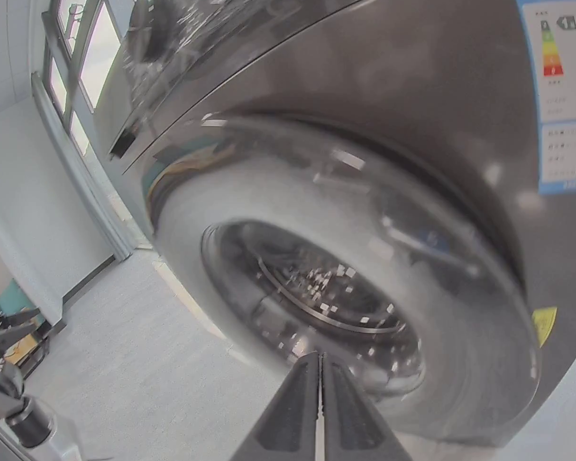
<question>Depth reading at the spot at 247,44? A rough figure will do.</question>
<answer>about 13 centimeters</answer>
<question>Figure out the depth difference between the spot at 92,250 and the closer spot at 437,152
A rough figure will do.</question>
<answer>about 277 centimeters</answer>
<question>Could you check if the spot at 214,362 is closer to the camera than 40 centimeters?</question>
<answer>no</answer>
<question>Which is farther away in this picture, the spot at 145,60 or the spot at 300,322?</question>
<answer>the spot at 300,322</answer>
<question>How far does the spot at 100,324 lie from the point of view of this shot? A rough figure will do.</question>
<answer>about 169 centimeters</answer>
<question>Any idea how far the spot at 300,322 is from the spot at 92,250? A rough figure will do.</question>
<answer>about 363 centimeters</answer>
<question>How far apart are the spot at 145,60 and the spot at 214,362 in real space, point to point? A rough figure will do.</question>
<answer>about 100 centimeters</answer>
